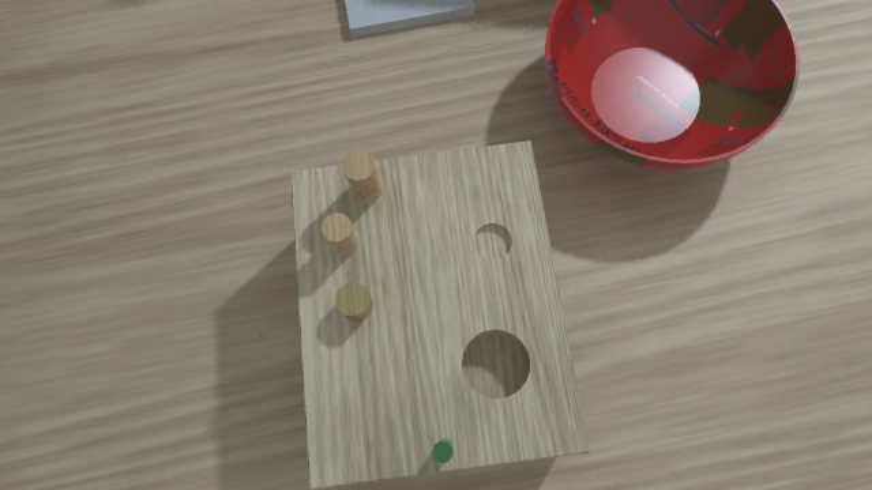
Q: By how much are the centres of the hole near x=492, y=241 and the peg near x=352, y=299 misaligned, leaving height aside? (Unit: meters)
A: 0.06m
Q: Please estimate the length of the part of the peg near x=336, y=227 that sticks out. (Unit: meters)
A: 0.02m
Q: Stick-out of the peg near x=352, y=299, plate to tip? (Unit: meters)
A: 0.01m
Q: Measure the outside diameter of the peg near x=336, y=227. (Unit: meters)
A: 0.01m
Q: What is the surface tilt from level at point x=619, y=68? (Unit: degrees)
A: 0 deg
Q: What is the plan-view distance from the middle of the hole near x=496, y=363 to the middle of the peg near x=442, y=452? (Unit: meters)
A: 0.04m
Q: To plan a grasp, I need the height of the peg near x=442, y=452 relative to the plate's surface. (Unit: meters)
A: 0.05m
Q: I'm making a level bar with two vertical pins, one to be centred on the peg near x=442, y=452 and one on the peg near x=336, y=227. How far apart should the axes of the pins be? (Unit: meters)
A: 0.09m
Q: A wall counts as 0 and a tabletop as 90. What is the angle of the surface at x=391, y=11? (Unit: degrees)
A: 90 deg
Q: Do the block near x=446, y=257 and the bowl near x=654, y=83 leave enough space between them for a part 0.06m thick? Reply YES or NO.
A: NO
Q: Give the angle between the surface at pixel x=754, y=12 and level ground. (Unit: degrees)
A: 72 deg
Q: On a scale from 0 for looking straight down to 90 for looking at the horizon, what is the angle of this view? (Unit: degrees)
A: 17 deg
